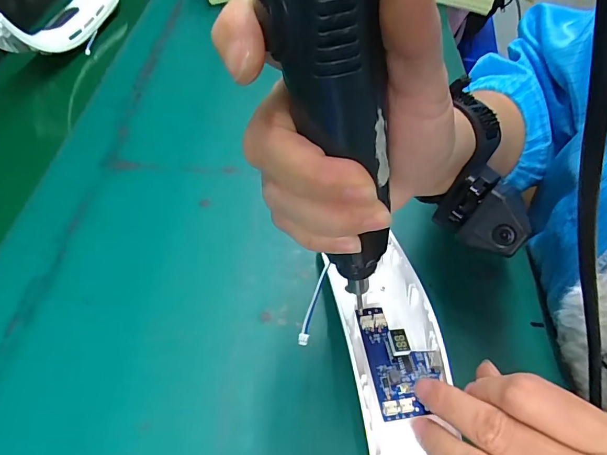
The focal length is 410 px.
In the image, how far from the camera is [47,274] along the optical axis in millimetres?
296

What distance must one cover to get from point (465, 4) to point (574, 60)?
13.26 inches

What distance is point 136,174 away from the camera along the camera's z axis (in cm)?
35.6

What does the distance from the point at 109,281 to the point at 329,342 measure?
0.529 ft

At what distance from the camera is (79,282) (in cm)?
29.4

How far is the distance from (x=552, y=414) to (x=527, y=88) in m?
0.215

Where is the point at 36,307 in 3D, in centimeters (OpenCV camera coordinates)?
(-17.6, 5.3, 27.9)

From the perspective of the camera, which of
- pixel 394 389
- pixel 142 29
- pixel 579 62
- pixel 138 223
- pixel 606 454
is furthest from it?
pixel 142 29

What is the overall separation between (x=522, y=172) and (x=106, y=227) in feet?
1.028

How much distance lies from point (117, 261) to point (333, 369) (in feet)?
0.575

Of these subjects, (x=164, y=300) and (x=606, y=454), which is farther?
(x=164, y=300)

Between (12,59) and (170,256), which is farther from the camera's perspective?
(12,59)

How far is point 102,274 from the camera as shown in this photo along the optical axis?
0.983 feet

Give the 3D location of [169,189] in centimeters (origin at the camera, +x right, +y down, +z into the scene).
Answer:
(-11.1, -3.1, 34.8)

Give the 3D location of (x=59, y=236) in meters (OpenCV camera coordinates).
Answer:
(-0.183, 0.007, 0.318)

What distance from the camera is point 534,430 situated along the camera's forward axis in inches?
5.85

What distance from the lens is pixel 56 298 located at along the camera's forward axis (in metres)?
0.285

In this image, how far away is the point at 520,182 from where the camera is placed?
0.297 metres

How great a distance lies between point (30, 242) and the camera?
0.314 m

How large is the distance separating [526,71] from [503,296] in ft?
0.509

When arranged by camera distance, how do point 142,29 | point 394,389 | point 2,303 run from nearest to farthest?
point 394,389 < point 2,303 < point 142,29

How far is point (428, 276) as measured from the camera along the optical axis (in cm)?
29.0

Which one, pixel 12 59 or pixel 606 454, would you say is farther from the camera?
pixel 12 59
